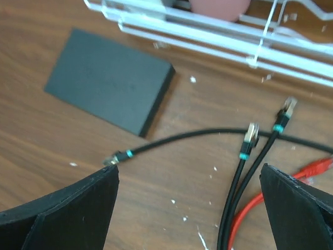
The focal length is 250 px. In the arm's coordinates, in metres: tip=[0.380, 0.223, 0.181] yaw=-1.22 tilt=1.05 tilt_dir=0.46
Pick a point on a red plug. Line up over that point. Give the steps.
Red plug: pixel (324, 165)
Where the gripper would land: (213, 174)
Error right in the image ≈ 0.125 m
Error up in the image ≈ 0.010 m
Image right, in the arm's axes = (cos(yaw), sin(yaw)) = (cos(-1.22), sin(-1.22)) = (0.344, -0.939)
Image up, in the arm's axes = (-sin(yaw), cos(yaw)) = (0.939, 0.344)
Move = error right × image right + error up × image up = 0.125 × (0.344, -0.939) + 0.010 × (0.939, 0.344) = (0.052, -0.114) m
New position = tip + move = (0.380, 0.223) + (0.052, -0.114) = (0.432, 0.109) m
Length of the move = √(0.052² + (-0.114)²) = 0.125 m
Lined up already (within 0.02 m)? 0.125 ≥ 0.02, so no
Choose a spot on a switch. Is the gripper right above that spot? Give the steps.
Switch: pixel (109, 82)
Where the gripper would land: (213, 174)
Error right in the image ≈ -0.131 m
Error up in the image ≈ 0.118 m
Image right, in the arm's axes = (cos(yaw), sin(yaw)) = (cos(-1.22), sin(-1.22)) = (0.344, -0.939)
Image up, in the arm's axes = (-sin(yaw), cos(yaw)) = (0.939, 0.344)
Move = error right × image right + error up × image up = -0.131 × (0.344, -0.939) + 0.118 × (0.939, 0.344) = (0.066, 0.164) m
New position = tip + move = (0.380, 0.223) + (0.066, 0.164) = (0.446, 0.387) m
Length of the move = √(0.066² + 0.164²) = 0.177 m
Lined up (within 0.02 m)? 0.177 ≥ 0.02, so no
